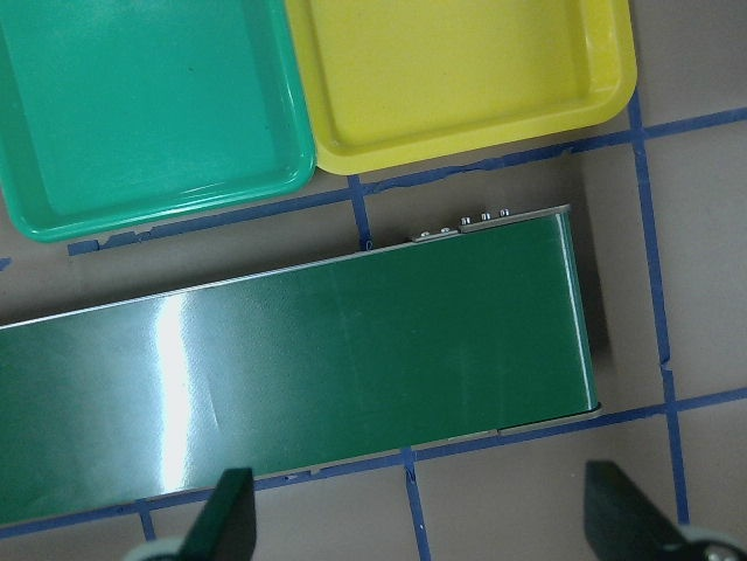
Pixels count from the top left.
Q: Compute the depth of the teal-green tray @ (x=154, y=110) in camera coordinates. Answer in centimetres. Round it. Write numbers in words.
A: forty-four centimetres
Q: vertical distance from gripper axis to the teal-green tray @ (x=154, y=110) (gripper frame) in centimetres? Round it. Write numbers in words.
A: sixteen centimetres up
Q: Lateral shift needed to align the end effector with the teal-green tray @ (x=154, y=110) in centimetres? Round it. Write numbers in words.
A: nineteen centimetres left
